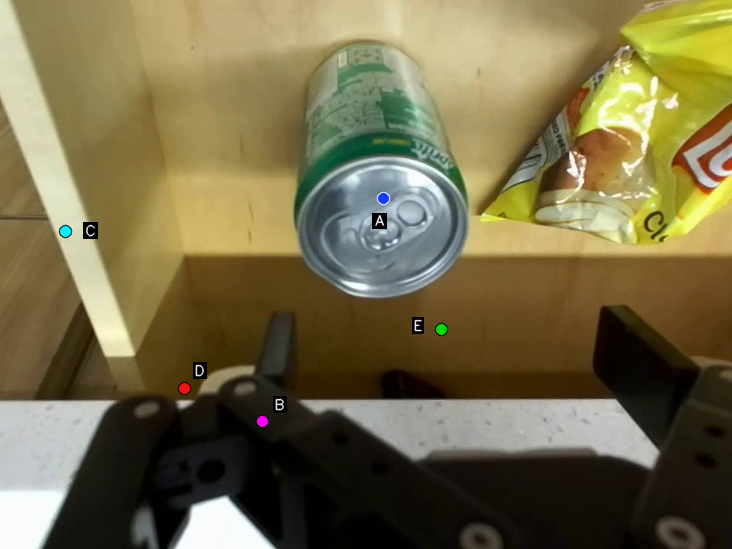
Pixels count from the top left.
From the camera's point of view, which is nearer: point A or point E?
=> Point A
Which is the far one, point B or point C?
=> Point C
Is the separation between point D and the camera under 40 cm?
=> Yes
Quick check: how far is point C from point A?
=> 12.3 cm
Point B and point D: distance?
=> 21.8 cm
